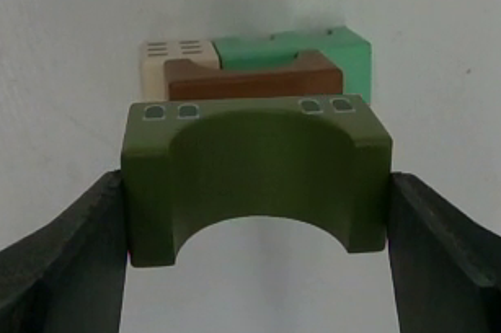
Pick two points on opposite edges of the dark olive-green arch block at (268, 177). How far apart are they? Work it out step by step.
Physical size ~ 5.7 cm
Opposite edges: (125, 186), (389, 171)
Size in the image = sqrt((389 - 125)**2 + (186 - 171)**2) = 264 px
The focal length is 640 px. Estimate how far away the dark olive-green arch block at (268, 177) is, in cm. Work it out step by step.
Distance from the camera = focal length * physical size / size in the image = 640 * 5.7 / 264 = 13.8 cm
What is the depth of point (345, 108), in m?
0.15
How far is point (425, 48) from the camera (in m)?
0.29
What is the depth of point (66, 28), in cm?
25.3
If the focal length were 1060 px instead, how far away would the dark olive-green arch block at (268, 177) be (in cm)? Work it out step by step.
Distance from the camera = focal length * physical size / size in the image = 1060 * 5.7 / 264 = 22.9 cm
